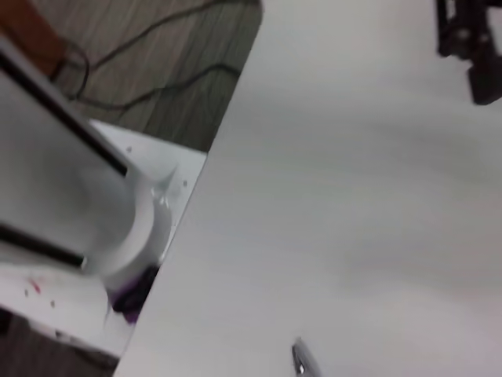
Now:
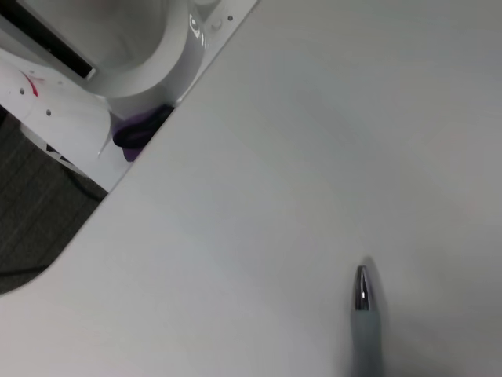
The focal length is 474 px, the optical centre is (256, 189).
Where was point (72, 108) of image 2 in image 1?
[72, 294]
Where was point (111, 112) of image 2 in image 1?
[106, 287]
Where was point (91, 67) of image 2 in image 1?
[82, 258]
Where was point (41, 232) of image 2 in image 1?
out of view
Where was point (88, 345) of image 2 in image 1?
out of view
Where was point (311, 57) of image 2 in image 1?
[226, 228]
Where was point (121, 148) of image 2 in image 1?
[121, 314]
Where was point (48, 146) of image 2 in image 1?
[56, 332]
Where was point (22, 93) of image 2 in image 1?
[26, 294]
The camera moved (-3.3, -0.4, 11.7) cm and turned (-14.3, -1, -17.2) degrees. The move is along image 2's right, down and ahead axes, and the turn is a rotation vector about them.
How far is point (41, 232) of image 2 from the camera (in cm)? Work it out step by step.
In image 1: out of view, so can't triangulate
Estimated depth ≈ 101.9 cm
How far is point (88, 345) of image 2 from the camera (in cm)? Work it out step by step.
In image 1: out of view, so can't triangulate
Estimated depth ≈ 19.5 cm
